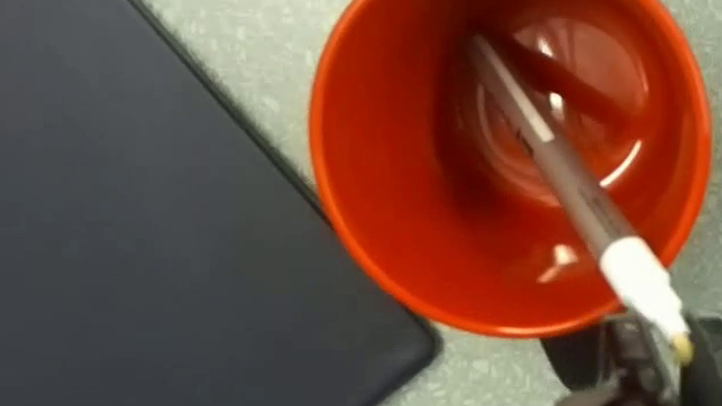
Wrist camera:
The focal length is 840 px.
What's the distance from my viewpoint to point (x=185, y=390)?
31.9 cm.

Find the distance between point (x=479, y=405) and the camera.
29.1 cm.

Which is farther from the spot the photo was taken from, point (x=589, y=153) or point (x=155, y=398)?
Point (x=155, y=398).

Need the closer of point (x=325, y=55) and point (x=59, y=358) to the camera.
Point (x=325, y=55).

Give me the depth of point (x=691, y=148).
17.1 cm.

